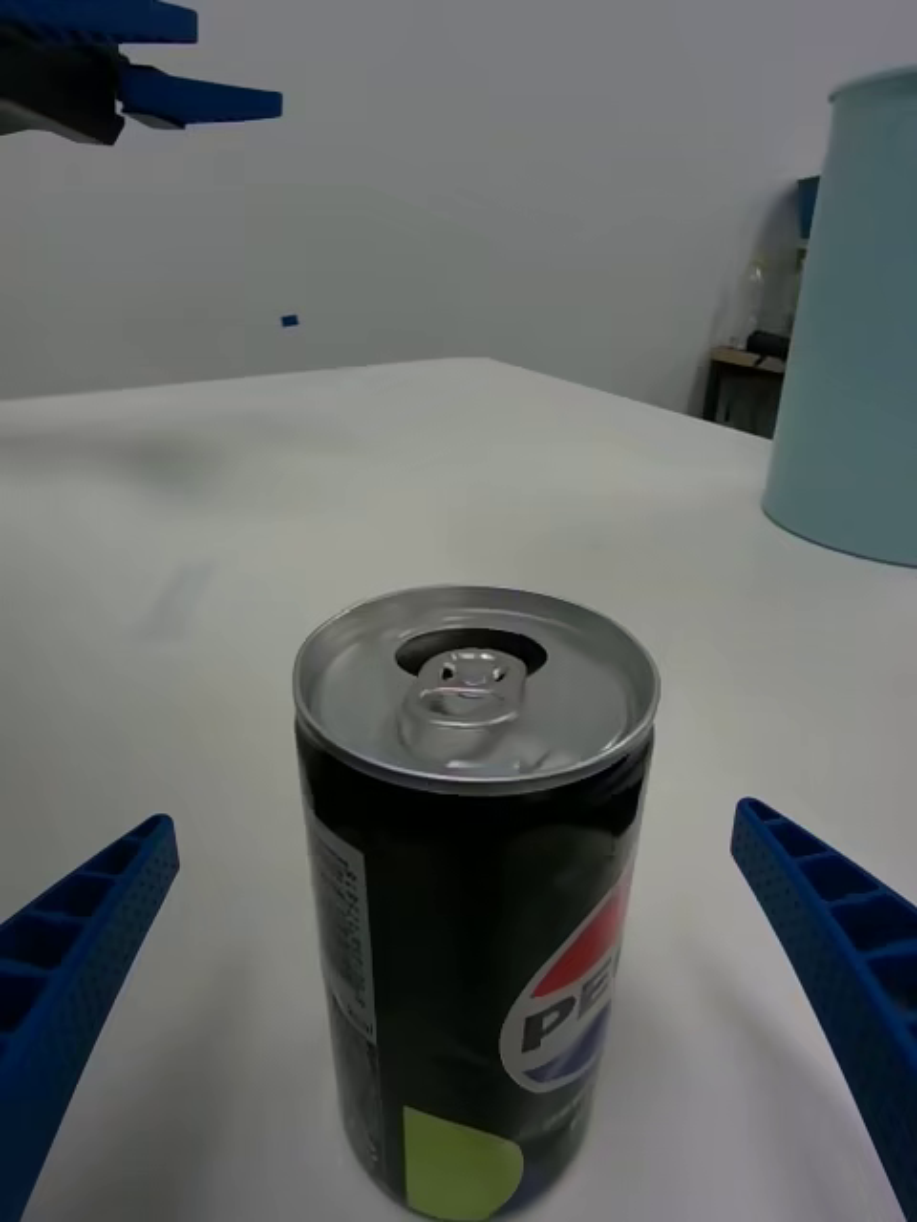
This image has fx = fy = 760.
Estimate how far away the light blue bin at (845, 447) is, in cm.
37.8
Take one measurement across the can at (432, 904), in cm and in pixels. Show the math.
True size ≈ 4.6 cm
Opposite edges: (318, 904), (625, 904)
Apparent size = 625 - 318 = 307 px
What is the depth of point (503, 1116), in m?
0.116
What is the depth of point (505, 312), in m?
1.520
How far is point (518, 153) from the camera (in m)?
1.397
